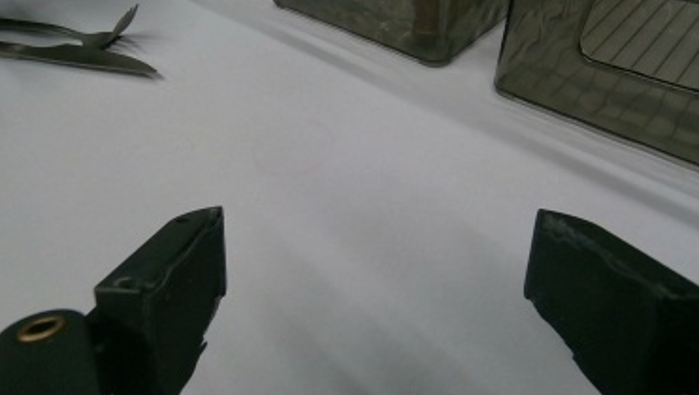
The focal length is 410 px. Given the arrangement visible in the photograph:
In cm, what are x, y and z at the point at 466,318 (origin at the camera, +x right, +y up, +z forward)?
(3.8, -4.0, 13.5)

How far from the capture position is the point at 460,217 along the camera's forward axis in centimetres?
16.1

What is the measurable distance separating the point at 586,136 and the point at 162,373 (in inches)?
7.40

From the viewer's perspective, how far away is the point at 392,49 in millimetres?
244

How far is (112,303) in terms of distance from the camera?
0.060 m

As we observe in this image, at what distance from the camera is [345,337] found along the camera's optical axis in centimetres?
13.4

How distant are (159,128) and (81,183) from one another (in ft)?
0.153

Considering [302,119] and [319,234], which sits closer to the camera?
[319,234]

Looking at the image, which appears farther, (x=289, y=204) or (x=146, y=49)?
(x=146, y=49)

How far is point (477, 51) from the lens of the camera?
23.5cm

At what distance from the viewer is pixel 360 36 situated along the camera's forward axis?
25.6 cm

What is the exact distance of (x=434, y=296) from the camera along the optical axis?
0.141 meters

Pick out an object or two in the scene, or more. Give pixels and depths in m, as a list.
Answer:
- fork (97, 36): 0.287 m

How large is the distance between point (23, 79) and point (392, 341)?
0.291 metres

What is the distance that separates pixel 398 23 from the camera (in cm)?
22.7

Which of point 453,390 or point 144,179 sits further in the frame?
point 144,179

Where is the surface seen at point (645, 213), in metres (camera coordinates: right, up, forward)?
(0.110, -0.006, 0.155)

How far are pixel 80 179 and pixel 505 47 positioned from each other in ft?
0.704
